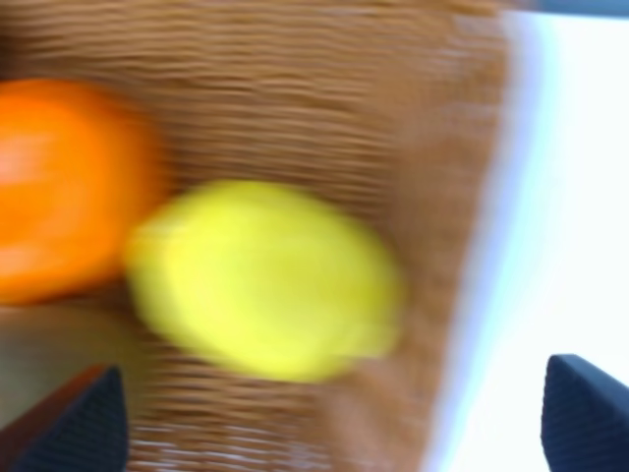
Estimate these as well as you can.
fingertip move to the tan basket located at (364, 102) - 1.7 centimeters right, 3.3 centimeters up, 14.7 centimeters forward
